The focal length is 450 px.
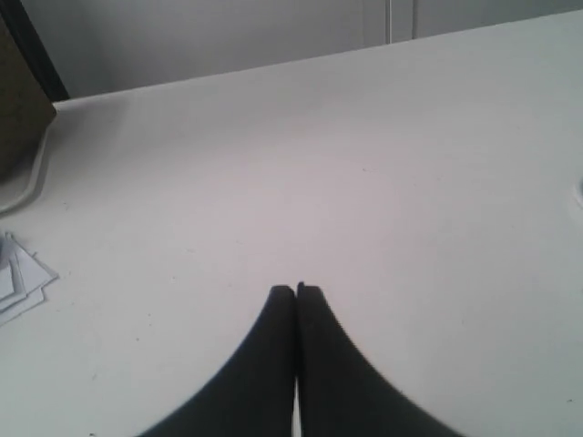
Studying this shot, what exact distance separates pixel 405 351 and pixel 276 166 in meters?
0.25

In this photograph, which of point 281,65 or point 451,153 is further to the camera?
point 281,65

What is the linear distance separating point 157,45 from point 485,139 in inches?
33.01

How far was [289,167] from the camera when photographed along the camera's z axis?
1.592ft

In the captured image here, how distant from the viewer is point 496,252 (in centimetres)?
35.3

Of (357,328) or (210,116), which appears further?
(210,116)

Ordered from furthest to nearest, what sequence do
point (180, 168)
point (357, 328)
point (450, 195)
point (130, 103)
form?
point (130, 103) > point (180, 168) > point (450, 195) > point (357, 328)

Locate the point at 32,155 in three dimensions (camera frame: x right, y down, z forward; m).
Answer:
(-0.329, -0.055, 0.578)

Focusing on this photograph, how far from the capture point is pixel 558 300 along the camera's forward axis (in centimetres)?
31.1

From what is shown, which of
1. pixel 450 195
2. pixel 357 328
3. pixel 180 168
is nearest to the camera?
pixel 357 328

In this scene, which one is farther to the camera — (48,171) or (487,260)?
(48,171)

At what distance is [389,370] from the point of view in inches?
11.39

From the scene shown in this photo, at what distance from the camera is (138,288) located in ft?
1.24

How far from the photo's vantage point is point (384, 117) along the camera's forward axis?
0.54 m

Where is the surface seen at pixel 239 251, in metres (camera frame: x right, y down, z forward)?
(-0.045, 0.047, 0.396)

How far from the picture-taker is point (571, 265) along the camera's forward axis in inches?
13.09

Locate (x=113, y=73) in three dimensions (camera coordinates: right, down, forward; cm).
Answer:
(-42.6, -30.2, 109.1)

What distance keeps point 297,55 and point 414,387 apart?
0.96 meters

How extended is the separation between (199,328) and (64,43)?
948 millimetres

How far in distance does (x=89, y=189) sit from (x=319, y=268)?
11.58 inches

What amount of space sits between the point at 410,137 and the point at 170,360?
335mm

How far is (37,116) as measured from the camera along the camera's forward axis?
579 millimetres

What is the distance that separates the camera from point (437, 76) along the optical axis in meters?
0.59
